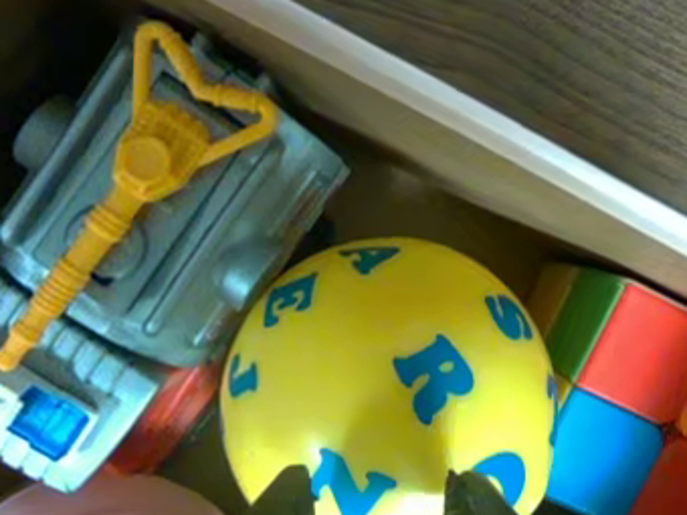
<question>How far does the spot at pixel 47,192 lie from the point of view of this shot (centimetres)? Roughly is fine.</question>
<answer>approx. 11 cm</answer>
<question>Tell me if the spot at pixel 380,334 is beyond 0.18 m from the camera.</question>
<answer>no</answer>
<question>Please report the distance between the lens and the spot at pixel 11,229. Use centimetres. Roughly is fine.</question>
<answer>approx. 11 cm</answer>
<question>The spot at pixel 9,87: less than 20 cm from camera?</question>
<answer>yes</answer>
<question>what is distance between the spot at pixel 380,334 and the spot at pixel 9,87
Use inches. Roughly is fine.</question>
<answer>approx. 4 in</answer>
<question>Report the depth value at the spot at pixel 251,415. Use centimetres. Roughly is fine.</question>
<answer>approx. 12 cm</answer>
